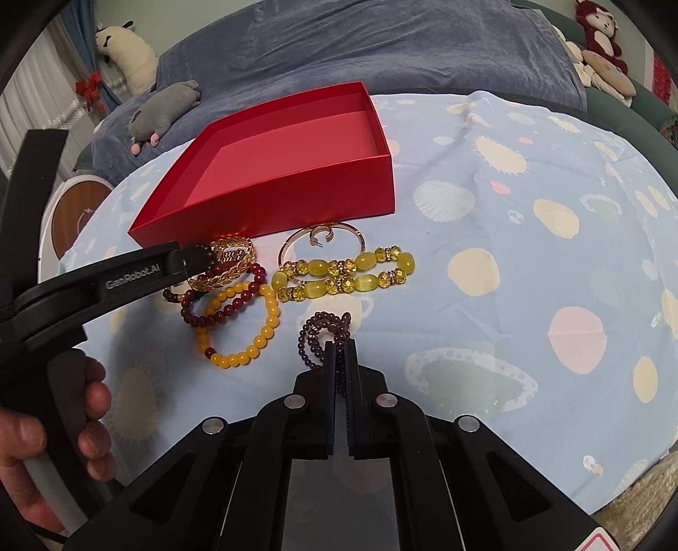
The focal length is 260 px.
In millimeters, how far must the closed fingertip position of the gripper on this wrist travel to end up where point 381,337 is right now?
25

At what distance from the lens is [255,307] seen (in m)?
0.168

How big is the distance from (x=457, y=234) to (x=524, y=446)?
0.138 metres

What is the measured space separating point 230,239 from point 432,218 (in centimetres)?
15.9

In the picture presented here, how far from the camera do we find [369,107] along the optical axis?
9.42 inches

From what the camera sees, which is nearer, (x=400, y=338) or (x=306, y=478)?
(x=306, y=478)

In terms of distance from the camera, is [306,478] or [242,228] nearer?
[306,478]

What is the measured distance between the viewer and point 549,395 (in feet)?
0.317

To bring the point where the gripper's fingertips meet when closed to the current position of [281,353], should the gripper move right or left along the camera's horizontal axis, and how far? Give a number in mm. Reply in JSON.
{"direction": "left", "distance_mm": 35}

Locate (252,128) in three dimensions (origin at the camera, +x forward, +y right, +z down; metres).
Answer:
(0.332, -0.134, -0.238)

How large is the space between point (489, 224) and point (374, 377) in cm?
13.8

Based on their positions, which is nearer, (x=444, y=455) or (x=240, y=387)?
(x=444, y=455)

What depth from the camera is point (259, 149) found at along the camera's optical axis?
0.306 meters

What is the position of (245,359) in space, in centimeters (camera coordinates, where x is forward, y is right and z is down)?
(14.4, -5.6, 4.4)

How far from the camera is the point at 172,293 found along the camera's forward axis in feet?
0.622

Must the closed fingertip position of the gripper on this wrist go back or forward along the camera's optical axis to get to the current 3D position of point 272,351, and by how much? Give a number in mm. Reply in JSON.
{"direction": "forward", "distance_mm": 18}

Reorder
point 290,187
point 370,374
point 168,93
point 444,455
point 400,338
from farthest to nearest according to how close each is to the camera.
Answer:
point 168,93, point 290,187, point 400,338, point 370,374, point 444,455

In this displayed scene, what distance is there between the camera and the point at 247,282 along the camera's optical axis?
0.177m

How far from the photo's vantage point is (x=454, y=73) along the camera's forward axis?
2.017 ft

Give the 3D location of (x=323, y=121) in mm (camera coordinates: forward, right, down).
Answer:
(318, -24, -231)

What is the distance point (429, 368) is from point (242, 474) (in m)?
0.103

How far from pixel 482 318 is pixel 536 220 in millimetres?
104

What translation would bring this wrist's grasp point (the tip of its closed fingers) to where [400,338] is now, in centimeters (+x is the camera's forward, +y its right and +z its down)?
(0.8, 3.1, -0.8)

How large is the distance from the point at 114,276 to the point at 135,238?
0.541ft

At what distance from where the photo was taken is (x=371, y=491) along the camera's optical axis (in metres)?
0.095

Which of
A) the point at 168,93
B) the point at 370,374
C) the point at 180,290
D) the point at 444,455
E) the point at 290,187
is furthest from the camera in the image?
the point at 168,93

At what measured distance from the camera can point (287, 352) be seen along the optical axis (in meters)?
0.145
